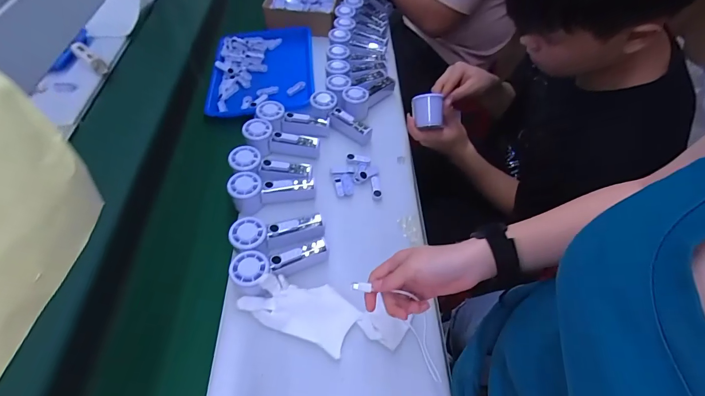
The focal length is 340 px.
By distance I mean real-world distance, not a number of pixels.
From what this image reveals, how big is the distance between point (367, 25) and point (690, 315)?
974mm

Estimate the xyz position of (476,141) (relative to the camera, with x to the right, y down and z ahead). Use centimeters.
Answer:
(32.7, -14.8, 90.0)

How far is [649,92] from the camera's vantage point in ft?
1.741

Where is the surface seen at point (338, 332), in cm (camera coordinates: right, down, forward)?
(-2.1, 19.9, 50.6)

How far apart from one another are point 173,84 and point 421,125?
1.067 meters

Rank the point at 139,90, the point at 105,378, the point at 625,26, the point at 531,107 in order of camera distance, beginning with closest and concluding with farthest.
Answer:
the point at 625,26
the point at 105,378
the point at 531,107
the point at 139,90

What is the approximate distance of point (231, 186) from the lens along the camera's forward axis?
59.5 centimetres

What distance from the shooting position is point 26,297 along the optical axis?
0.165m

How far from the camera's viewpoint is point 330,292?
1.756 feet

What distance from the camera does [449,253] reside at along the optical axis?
0.363 meters

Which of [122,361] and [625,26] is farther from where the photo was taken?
[122,361]

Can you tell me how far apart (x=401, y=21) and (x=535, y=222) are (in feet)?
2.870

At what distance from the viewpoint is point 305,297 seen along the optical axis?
1.726ft

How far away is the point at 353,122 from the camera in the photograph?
2.365 feet

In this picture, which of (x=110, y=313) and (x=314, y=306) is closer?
(x=314, y=306)

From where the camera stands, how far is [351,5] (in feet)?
3.211

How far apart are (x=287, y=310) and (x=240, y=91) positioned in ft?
1.854

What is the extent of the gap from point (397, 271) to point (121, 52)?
105.1 centimetres

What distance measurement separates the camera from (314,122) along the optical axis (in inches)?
28.86

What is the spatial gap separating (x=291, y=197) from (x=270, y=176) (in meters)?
0.059

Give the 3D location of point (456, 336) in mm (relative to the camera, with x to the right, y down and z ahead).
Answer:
(173, 230, 566)

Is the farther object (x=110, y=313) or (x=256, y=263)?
(x=110, y=313)

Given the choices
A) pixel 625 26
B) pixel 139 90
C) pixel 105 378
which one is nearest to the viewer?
pixel 625 26
